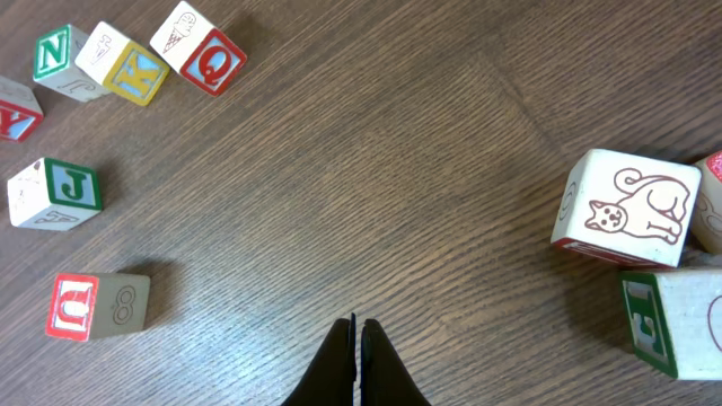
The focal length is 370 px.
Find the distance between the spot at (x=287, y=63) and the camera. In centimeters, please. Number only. 19.6
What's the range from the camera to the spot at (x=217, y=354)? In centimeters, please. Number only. 17.8
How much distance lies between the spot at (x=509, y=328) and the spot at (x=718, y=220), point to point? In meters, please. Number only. 0.074
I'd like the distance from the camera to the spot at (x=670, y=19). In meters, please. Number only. 0.142
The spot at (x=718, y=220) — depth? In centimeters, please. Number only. 11.3
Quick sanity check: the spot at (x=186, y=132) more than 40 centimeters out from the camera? no
